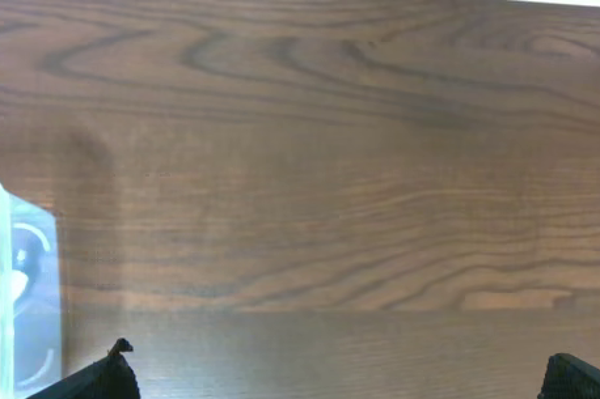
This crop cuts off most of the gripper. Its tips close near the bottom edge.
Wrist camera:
The axial distance from the jaws to the container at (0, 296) is 7 in.
For alignment with the container, the direction of travel is left.
